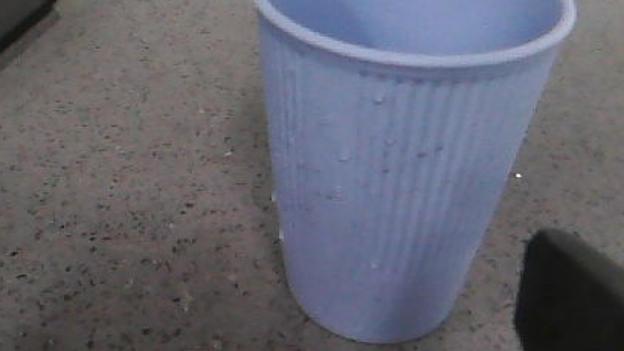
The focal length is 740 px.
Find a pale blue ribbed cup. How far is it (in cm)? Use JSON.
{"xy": [366, 17], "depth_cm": 23.8}
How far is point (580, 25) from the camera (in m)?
0.415
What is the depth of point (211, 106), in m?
0.346
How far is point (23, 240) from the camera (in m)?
0.267
